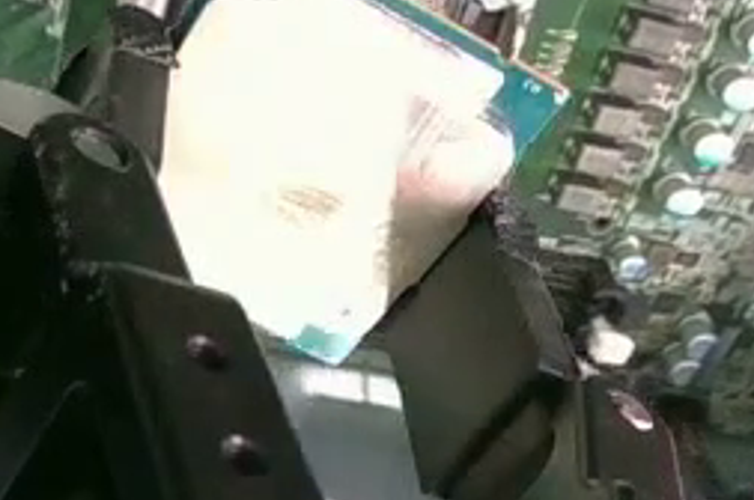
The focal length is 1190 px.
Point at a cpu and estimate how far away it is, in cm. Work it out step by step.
Pixel: (329, 153)
Edges: (174, 69), (453, 234)
Size in the image = √((453 - 174)² + (234 - 69)²) = 324 px
Actual size ≈ 4.0 cm
Depth = focal length · actual size / size in the image = 1190 · 4.0 / 324 = 14.7 cm
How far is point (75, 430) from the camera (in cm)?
8.8
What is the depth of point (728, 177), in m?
0.27
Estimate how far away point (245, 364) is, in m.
0.09
